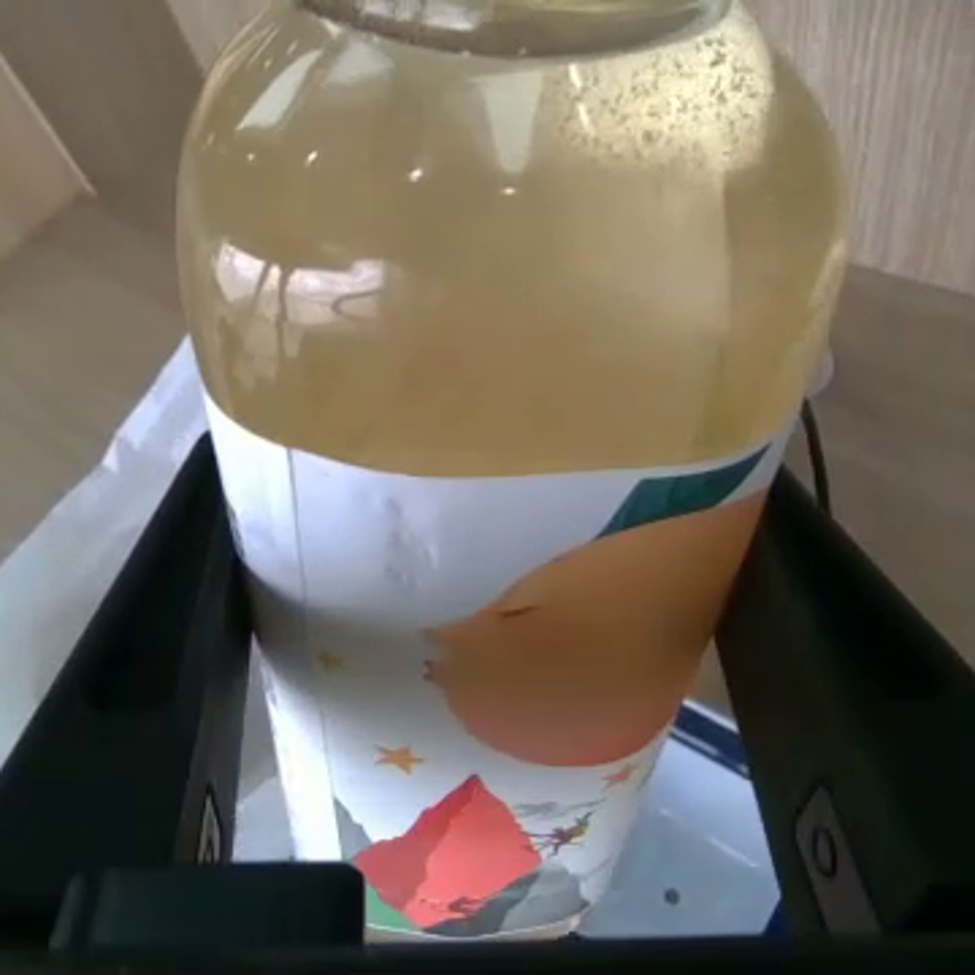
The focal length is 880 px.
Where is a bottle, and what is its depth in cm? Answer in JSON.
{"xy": [513, 199], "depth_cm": 7.1}
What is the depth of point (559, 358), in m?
0.073
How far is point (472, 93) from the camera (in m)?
0.071
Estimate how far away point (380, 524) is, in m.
0.080
